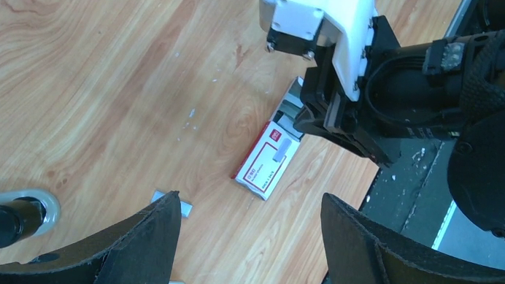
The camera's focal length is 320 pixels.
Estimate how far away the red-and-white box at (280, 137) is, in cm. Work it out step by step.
Actual span ~ 4.1 cm
Edge pixels: (263, 127), (298, 148)
Span in the image = sqrt((298 - 263)**2 + (148 - 127)**2) = 41 px
Distance from the camera = focal length * actual span / span in the image = 320 * 4.1 / 41 = 32.0 cm
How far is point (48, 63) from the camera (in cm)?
25.0
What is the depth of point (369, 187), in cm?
36.4
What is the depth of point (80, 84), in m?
0.258
